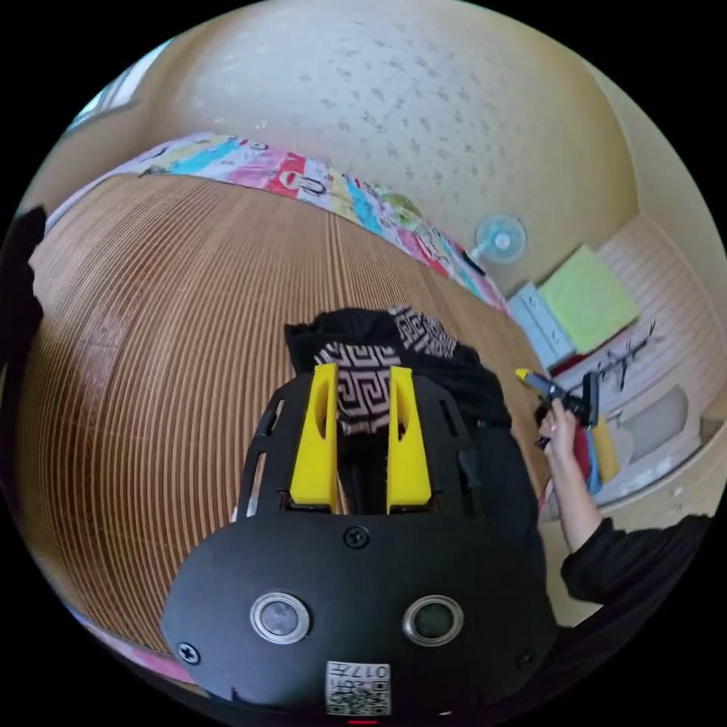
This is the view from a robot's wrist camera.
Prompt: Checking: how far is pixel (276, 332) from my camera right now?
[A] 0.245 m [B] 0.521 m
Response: A

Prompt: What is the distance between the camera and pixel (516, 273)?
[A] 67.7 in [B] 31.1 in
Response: A

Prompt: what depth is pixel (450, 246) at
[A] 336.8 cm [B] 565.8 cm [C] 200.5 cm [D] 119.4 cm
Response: D

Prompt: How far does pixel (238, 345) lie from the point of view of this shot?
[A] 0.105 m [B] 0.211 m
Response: B

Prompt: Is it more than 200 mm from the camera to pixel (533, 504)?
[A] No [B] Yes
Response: B

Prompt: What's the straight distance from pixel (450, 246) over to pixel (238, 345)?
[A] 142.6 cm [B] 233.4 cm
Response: A

